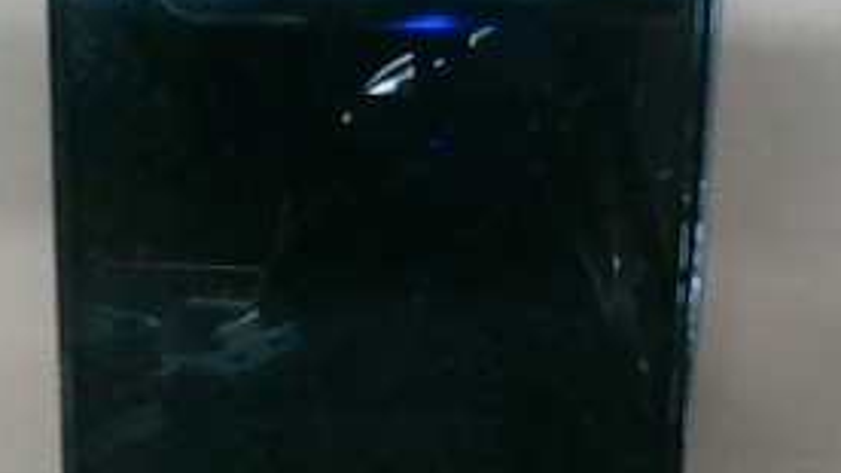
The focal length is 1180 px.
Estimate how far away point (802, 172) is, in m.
0.167
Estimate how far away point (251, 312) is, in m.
0.133
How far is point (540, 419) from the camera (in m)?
0.132
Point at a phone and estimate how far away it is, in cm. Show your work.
Position in the image: (382, 80)
Opposite edges: (62, 358), (690, 358)
Span in pixels = 690 - 62 = 628 px
True span ≈ 7.2 cm
Depth = focal length * true span / span in pixels = 1180 * 7.2 / 628 = 13.5 cm
